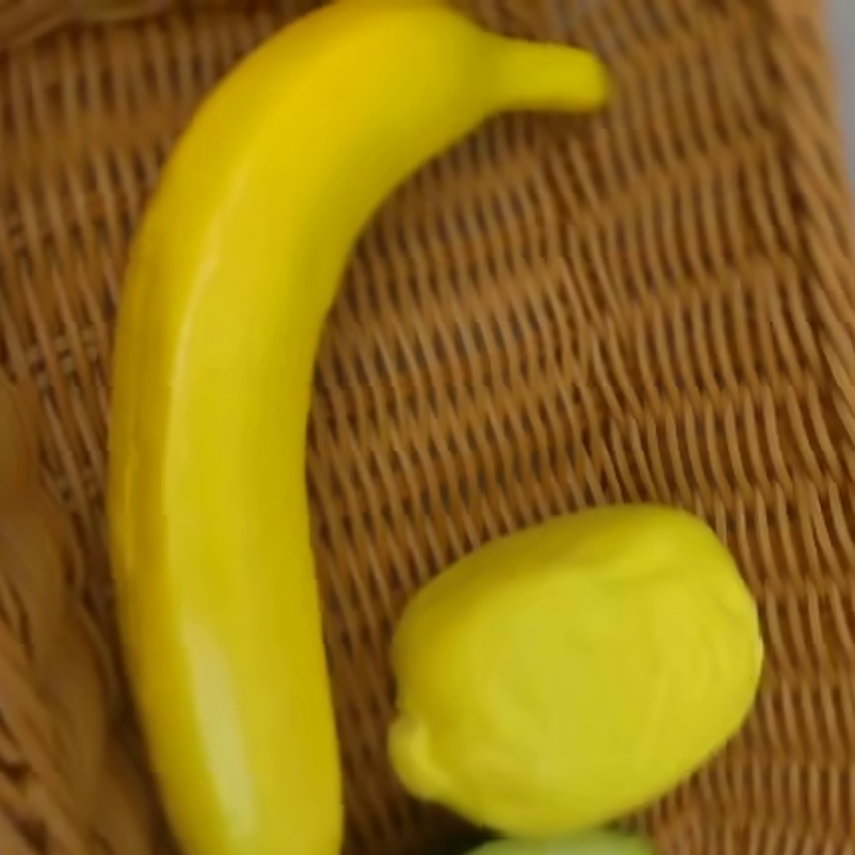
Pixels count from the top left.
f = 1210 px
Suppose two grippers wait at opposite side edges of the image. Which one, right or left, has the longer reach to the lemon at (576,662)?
Left
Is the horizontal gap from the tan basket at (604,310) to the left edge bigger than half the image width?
Yes
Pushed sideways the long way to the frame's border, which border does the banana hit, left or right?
Right
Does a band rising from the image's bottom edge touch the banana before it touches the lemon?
No
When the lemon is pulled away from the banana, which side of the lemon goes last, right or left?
Left
